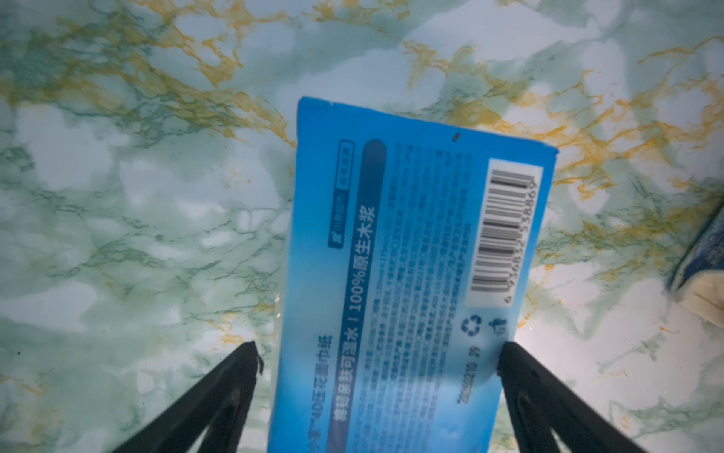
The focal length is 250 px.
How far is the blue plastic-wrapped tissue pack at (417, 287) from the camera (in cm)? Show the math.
Physical size: about 7.8 cm
Opposite edges: (287, 275), (522, 297)
Size in the image = sqrt((522 - 287)^2 + (297 - 275)^2) = 236 px
Distance from the camera = focal length * physical size / size in the image = 250 * 7.8 / 236 = 8.3 cm
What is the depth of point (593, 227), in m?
0.161
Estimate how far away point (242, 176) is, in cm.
14.0
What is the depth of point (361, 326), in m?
0.082
